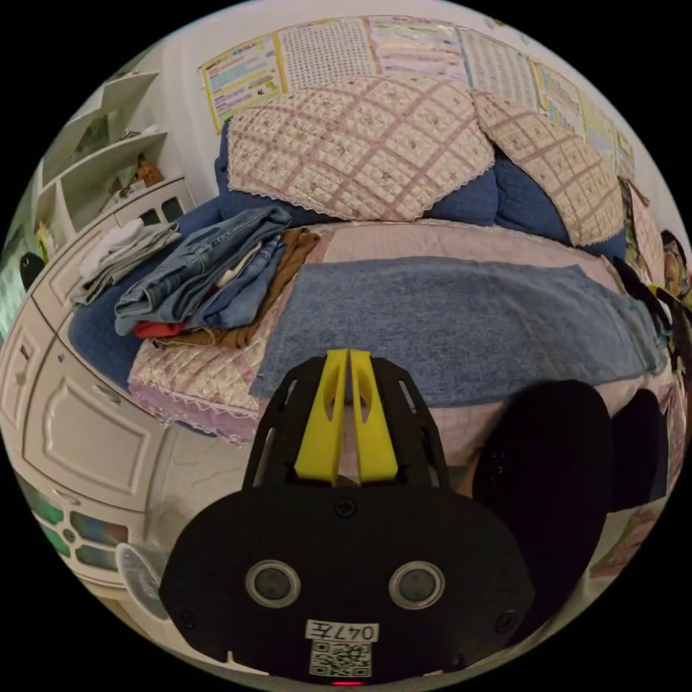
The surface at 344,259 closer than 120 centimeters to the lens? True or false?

True.

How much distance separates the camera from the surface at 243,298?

Somewhere near 39.9 centimeters.

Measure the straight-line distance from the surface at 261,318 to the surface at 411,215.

roughly 69.6 centimeters

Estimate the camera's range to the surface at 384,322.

That's 37.7 centimeters.

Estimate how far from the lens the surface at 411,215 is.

The surface at 411,215 sits about 68.5 centimeters away.

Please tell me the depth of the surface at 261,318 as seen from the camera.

About 44.7 centimeters from the camera.

